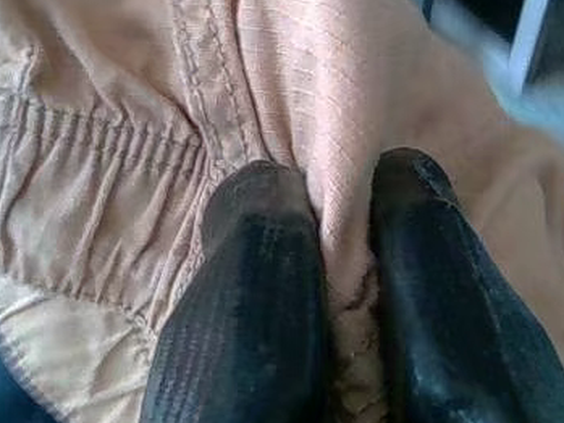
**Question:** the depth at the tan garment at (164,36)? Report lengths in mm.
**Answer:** 109 mm.

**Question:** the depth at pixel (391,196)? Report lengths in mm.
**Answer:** 74 mm.

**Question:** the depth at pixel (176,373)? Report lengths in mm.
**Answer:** 61 mm.

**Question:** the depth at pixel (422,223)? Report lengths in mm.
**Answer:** 69 mm.

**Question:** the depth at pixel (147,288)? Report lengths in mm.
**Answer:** 114 mm.

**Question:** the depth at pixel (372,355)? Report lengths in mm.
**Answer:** 70 mm.

